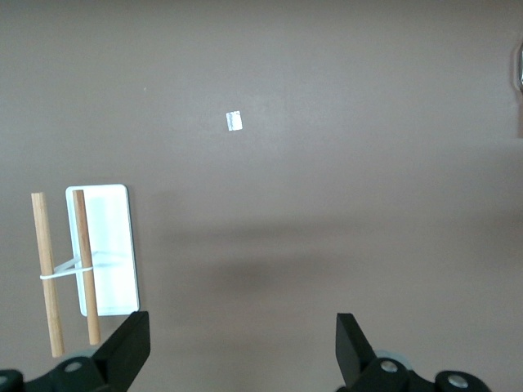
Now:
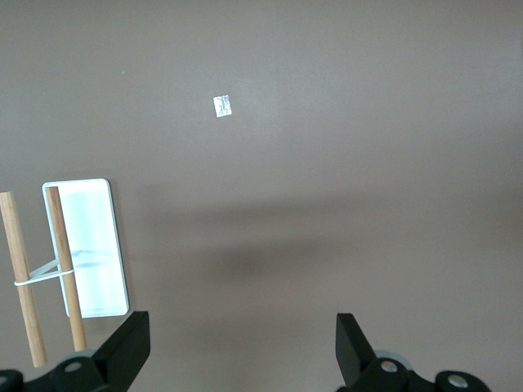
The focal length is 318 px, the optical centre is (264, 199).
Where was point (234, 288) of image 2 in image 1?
[240, 292]
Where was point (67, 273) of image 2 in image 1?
[86, 269]
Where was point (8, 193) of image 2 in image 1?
[40, 194]
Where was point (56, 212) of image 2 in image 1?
[81, 213]
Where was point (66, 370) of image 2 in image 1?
on the gripper
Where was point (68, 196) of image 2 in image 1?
[90, 199]
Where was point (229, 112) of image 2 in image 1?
[240, 126]
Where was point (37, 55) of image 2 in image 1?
[70, 73]
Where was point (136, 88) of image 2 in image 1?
[156, 103]
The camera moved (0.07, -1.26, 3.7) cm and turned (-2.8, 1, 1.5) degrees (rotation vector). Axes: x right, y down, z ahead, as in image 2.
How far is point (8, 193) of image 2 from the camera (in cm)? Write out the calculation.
Match in image 1: (40, 194)
Lens distortion: small
Corrected for the turn = (40, 194) rotated by (2.8, -1, -1.5) degrees = (31, 184)
Shift in x = 31 − 8 = 23 px
Pixels from centre = 31 − 264 = -233 px
Depth = (focal length × move right − pixels from centre × move ahead) ÷ shift = (318 × 0.07 − (-233) × 3.7) ÷ 23 = (22.26 − (-862.1)) ÷ 23 = 884.36 ÷ 23 = 38.5 cm
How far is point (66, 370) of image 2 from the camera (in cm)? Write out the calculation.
Match in image 1: it moves with the camera, so can't triangulate
Depth by eye ≈ 10.1 cm
